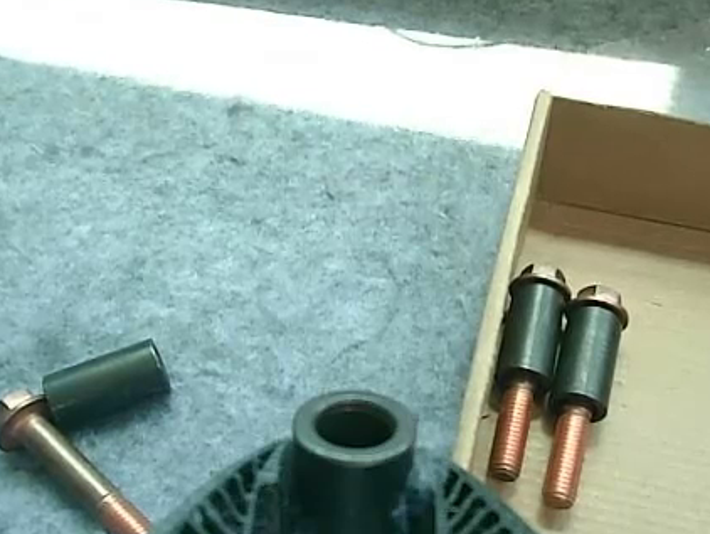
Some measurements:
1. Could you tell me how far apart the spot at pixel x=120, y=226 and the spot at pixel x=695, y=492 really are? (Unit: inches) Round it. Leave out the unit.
9
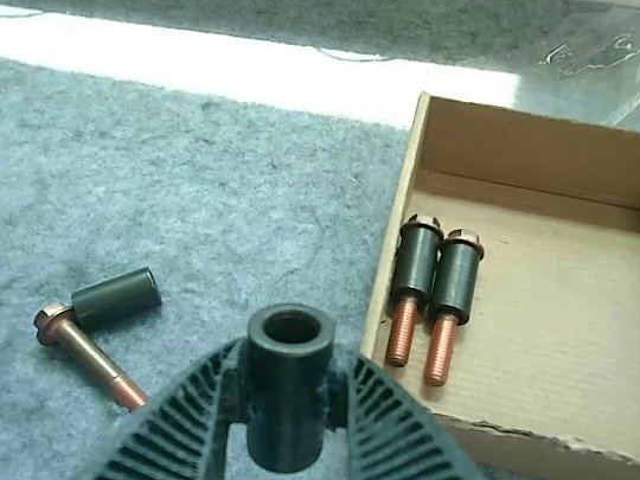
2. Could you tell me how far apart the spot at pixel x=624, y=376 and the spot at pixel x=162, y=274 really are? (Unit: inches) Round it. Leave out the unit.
8
